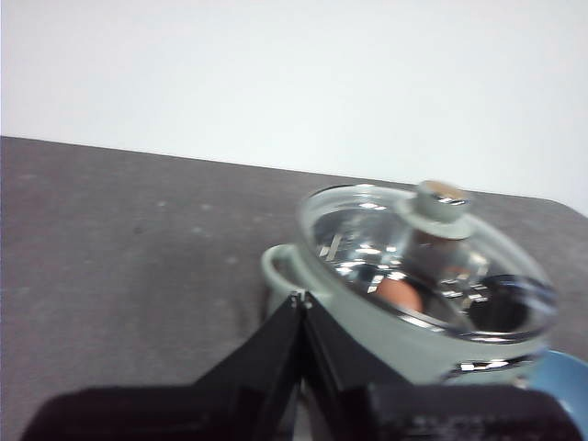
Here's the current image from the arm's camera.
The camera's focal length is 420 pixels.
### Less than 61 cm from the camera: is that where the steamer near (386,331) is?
Yes.

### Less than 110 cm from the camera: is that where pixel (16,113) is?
Yes.

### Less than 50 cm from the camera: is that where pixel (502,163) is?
No.

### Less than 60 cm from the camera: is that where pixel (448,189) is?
Yes.

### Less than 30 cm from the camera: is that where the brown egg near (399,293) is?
No.

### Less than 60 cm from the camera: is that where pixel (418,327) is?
Yes.

